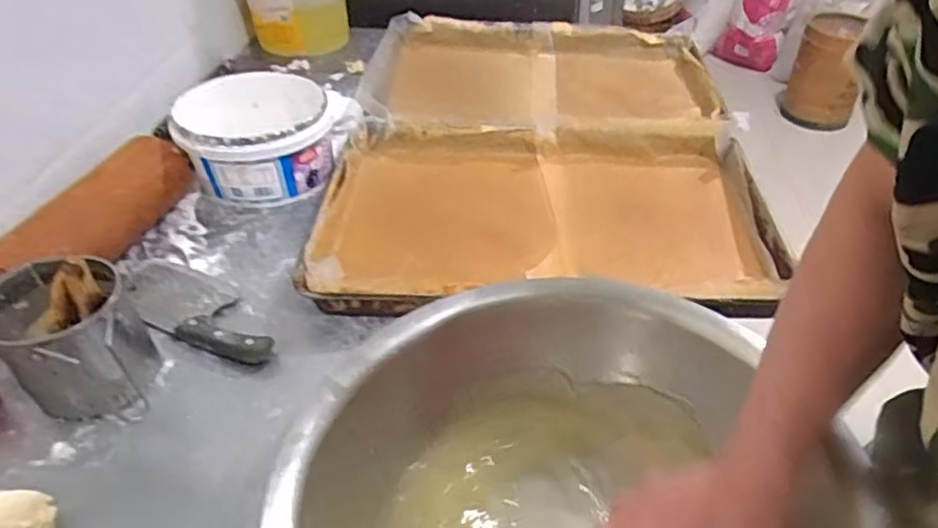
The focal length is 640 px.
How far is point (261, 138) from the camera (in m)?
0.87
